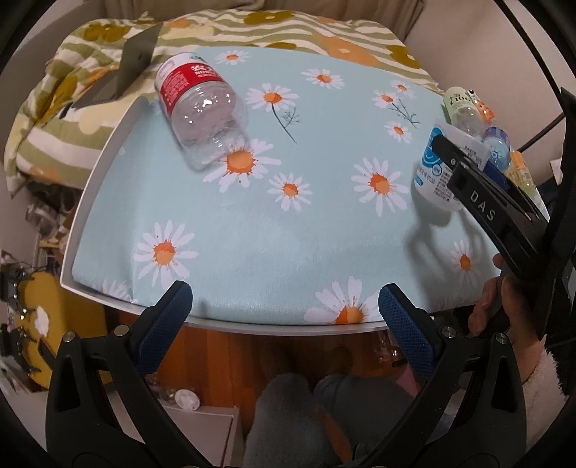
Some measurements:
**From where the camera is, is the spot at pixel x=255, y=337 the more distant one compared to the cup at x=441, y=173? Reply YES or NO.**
YES

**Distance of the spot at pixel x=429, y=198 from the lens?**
Depth: 179 mm.

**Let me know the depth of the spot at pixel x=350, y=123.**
Around 233 mm.

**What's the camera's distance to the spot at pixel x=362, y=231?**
It's 179 mm away.

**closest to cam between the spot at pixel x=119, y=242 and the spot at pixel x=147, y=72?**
Looks like the spot at pixel x=119, y=242.

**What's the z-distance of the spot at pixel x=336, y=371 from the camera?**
The depth is 749 mm.

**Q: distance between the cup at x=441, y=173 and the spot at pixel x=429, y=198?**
approx 29 mm

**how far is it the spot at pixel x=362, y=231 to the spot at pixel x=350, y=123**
It comes to 133 mm.

